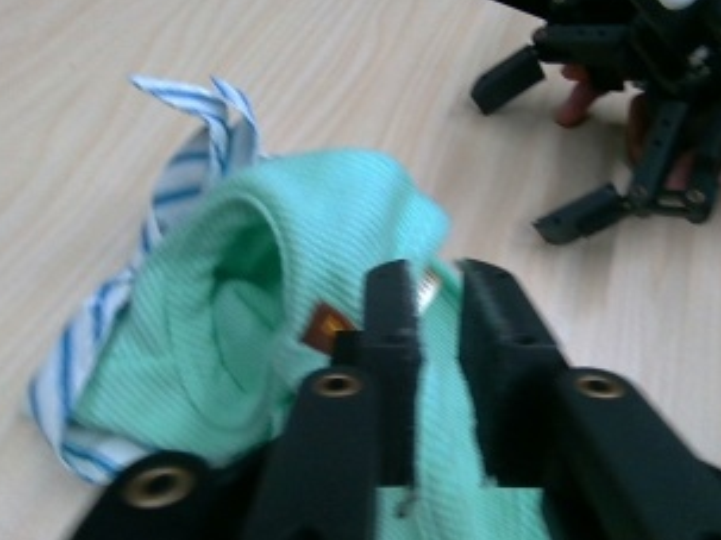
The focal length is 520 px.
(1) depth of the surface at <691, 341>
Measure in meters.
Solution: ~0.236 m
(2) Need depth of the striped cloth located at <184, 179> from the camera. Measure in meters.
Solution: ~0.215 m
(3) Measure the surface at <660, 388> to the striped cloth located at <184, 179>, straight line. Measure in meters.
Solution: ~0.223 m
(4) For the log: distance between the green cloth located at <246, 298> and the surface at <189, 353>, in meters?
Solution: ~0.028 m
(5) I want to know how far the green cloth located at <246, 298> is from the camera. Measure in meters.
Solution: ~0.196 m
